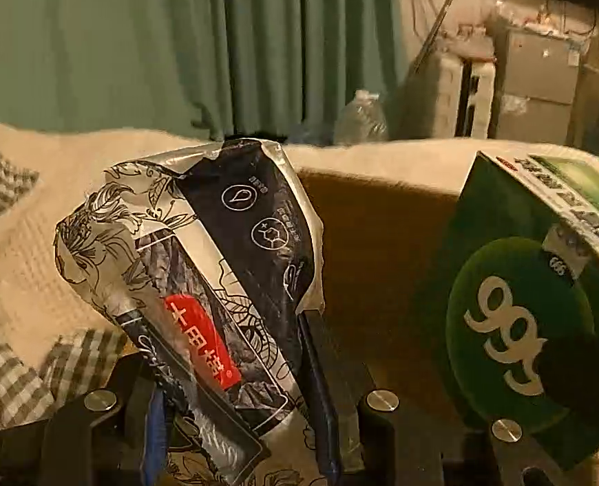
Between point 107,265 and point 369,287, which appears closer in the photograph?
point 107,265

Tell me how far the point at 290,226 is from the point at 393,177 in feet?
1.305

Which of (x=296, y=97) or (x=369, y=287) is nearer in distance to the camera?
(x=369, y=287)

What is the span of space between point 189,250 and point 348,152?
1.594 ft

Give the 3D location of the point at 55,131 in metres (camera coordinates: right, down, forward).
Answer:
(-0.625, -0.285, 0.938)

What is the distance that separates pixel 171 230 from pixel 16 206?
0.495 metres

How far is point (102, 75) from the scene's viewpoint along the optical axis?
1109 millimetres

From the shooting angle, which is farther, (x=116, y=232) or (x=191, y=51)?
(x=191, y=51)

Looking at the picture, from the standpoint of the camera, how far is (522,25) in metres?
1.529

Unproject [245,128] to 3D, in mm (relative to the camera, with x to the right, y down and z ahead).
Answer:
(-294, -634, 2289)

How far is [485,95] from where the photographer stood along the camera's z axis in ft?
5.242

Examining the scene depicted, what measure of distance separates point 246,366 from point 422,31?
2153 mm

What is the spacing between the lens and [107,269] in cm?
8.9

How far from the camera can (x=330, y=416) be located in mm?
80

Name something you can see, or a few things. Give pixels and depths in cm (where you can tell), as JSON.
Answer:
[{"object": "black-and-white foil packet", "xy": [211, 294], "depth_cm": 9.3}, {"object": "medicine box", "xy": [565, 267]}, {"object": "open cardboard box", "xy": [383, 239], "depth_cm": 30.6}]

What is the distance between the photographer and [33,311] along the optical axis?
1.163 feet

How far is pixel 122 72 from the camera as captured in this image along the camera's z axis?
1.215 m

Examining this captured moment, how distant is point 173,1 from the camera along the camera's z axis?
59.06 inches
